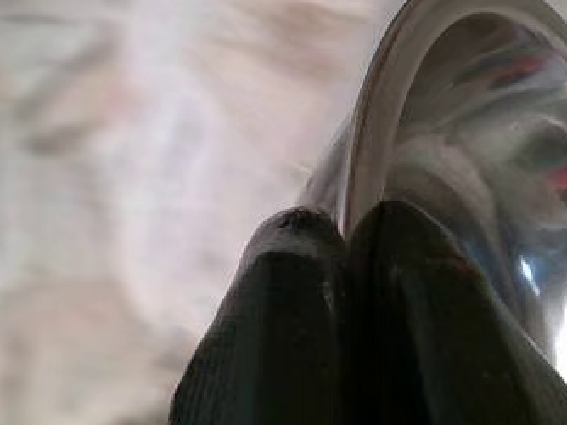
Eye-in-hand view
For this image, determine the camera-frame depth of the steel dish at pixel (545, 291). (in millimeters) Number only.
203
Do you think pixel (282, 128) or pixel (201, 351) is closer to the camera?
pixel (201, 351)
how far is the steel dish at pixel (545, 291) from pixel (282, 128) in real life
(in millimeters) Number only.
814
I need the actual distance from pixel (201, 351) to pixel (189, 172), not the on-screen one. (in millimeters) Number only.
1037
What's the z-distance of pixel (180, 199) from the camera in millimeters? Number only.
1087
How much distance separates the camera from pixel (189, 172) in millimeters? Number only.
1093
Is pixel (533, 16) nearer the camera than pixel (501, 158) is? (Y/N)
Y.
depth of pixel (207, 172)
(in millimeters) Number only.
1068
